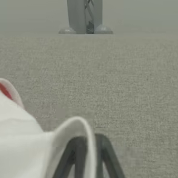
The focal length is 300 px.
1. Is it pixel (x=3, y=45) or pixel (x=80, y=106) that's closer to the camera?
pixel (x=80, y=106)
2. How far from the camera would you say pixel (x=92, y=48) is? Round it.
32 centimetres
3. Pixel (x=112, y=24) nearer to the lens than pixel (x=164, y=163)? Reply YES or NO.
NO
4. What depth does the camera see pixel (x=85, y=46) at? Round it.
32 centimetres
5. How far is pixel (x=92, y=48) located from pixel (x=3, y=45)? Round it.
10 centimetres
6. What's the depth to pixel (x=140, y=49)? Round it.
31 centimetres
